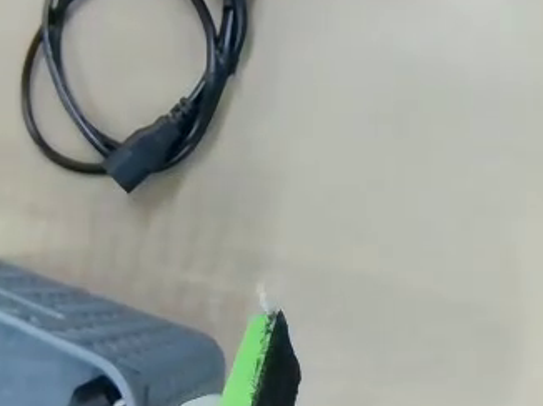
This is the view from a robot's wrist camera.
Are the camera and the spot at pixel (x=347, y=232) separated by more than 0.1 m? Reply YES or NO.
YES
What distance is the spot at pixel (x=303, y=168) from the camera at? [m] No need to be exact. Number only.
0.34
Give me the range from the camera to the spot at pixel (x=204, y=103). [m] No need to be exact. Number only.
0.33
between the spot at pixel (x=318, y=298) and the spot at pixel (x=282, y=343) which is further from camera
spot at pixel (x=318, y=298)
